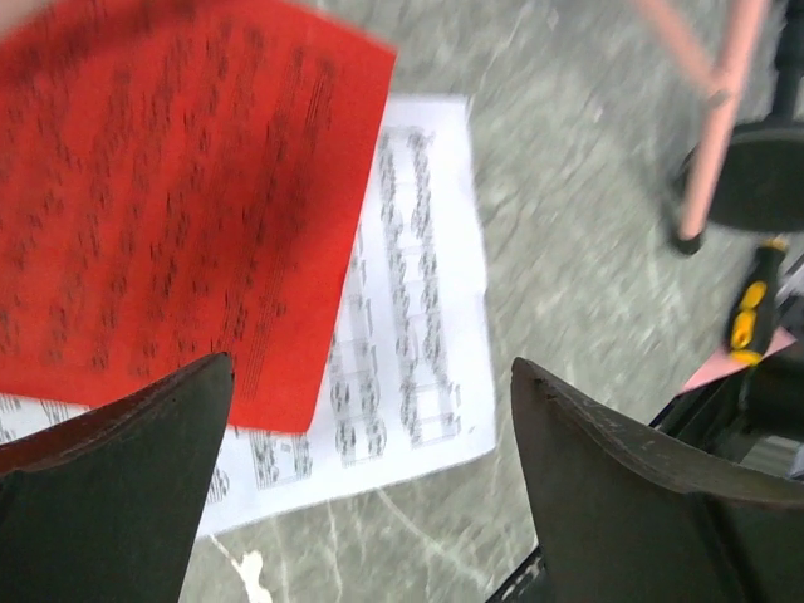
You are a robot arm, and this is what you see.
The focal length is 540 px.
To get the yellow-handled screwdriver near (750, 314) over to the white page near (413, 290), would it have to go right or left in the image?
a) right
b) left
b) left

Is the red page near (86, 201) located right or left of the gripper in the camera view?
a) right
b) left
b) left

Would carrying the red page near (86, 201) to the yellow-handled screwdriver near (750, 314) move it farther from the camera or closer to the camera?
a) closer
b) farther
b) farther

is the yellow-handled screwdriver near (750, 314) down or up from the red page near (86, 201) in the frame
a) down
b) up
a) down

